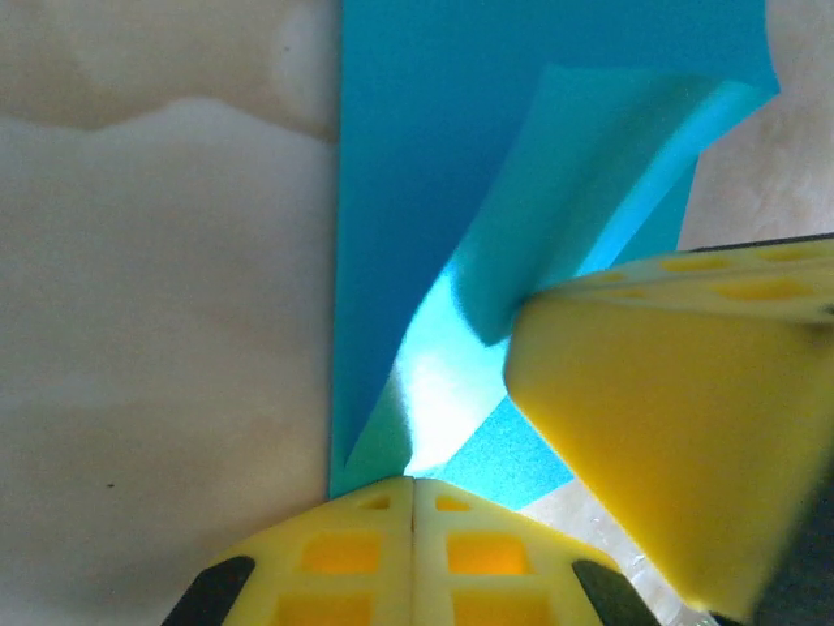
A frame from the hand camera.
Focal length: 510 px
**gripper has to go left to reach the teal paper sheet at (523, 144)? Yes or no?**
No.

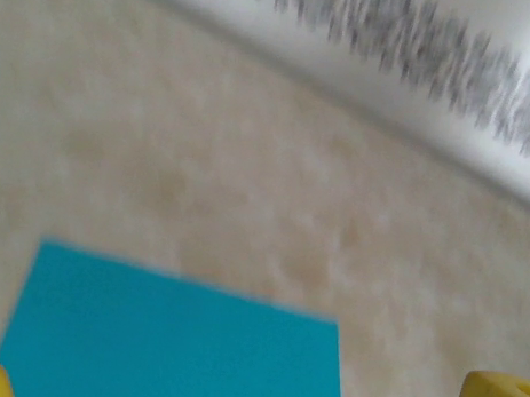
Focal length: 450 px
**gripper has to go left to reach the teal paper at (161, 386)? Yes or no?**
Yes.

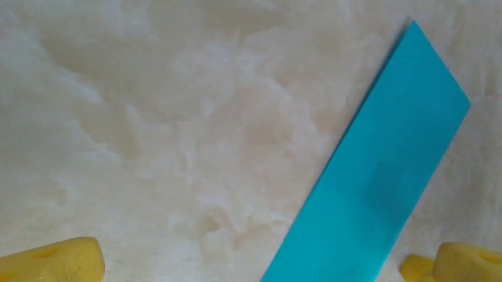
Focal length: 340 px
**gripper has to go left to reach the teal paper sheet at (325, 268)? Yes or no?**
No.

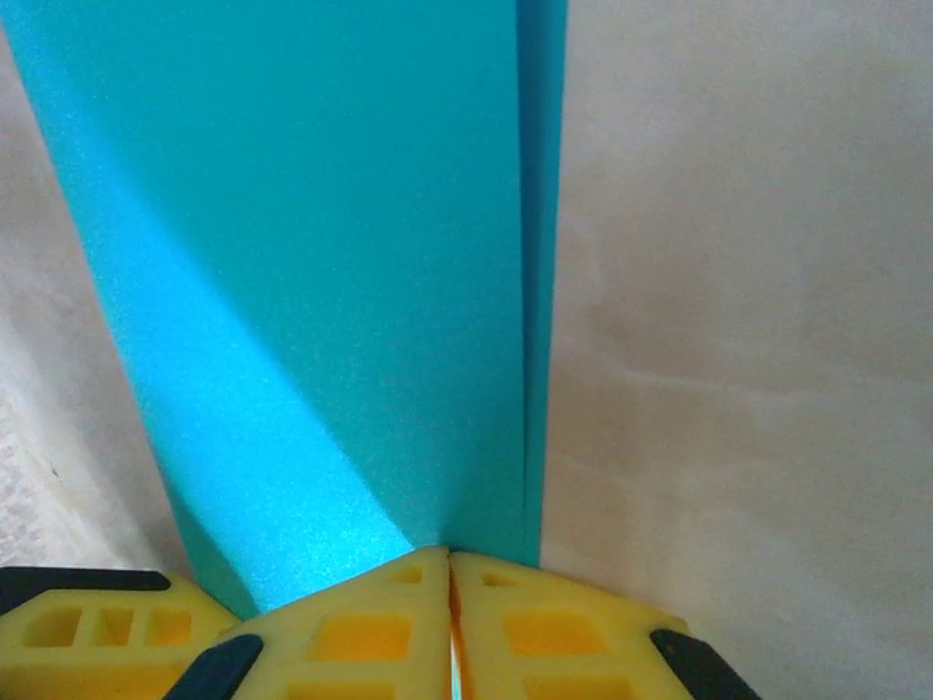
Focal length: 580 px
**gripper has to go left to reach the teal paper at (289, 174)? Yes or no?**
Yes.

